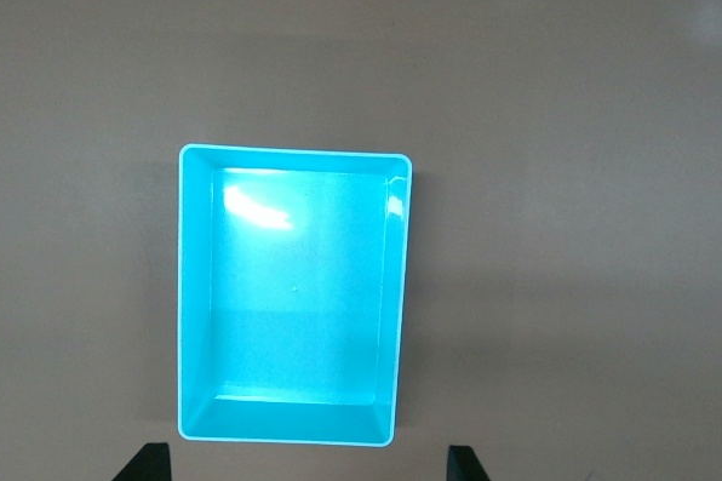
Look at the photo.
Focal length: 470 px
Give the horizontal offset in the image from the fingertips to the blue container at [394, 291].
1: right by 75 mm 2: left by 75 mm
1
In camera terms, does the TCP go up or down to point at the blue container at [394, 291]?
1: up 2: down
1
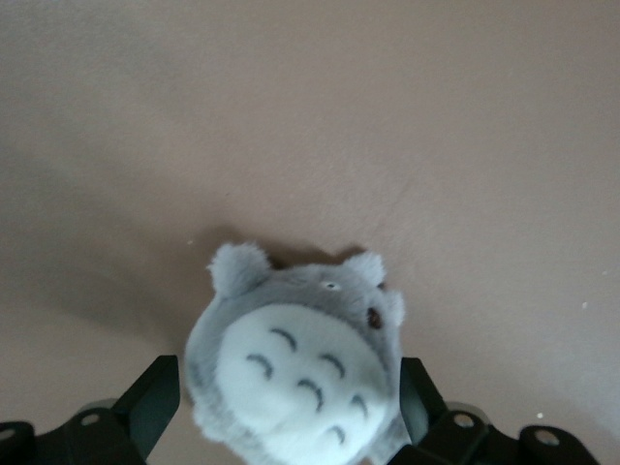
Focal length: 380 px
Give the horizontal offset in the image from the fingertips to the toy at [295, 368]. No need to be exact.
Right by 4 mm.
In camera terms, does the TCP go up or down to point at the toy at [295, 368]?
1: up 2: down
1
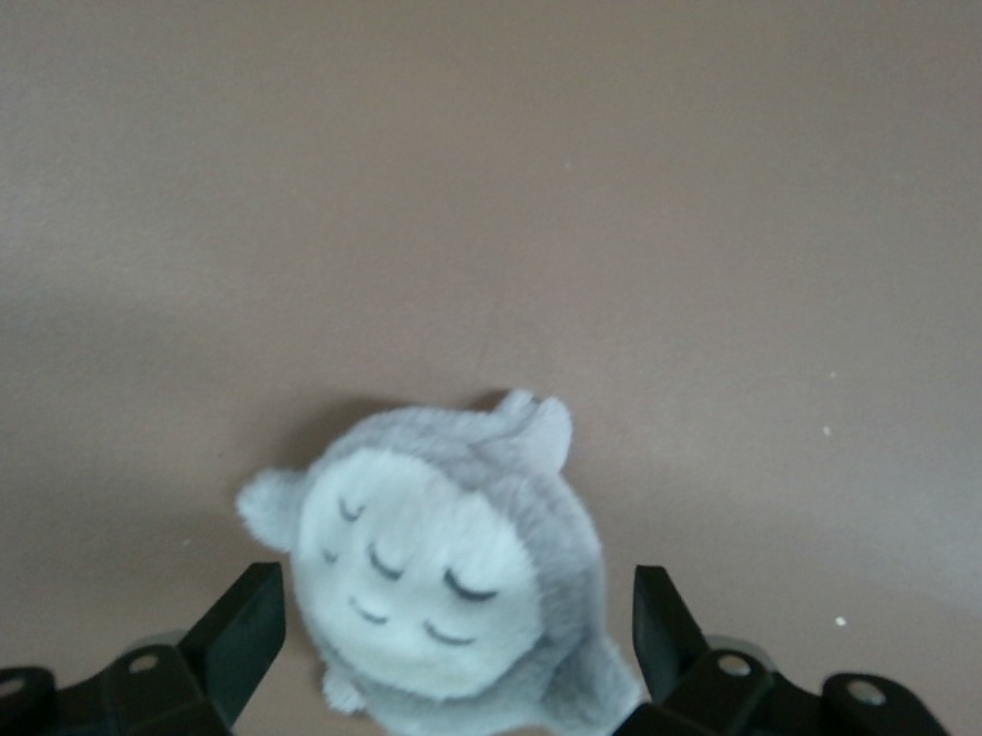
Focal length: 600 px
In camera terms, does the TCP go up or down to point at the small grey plush toy at [444, 575]?
1: down 2: up
2
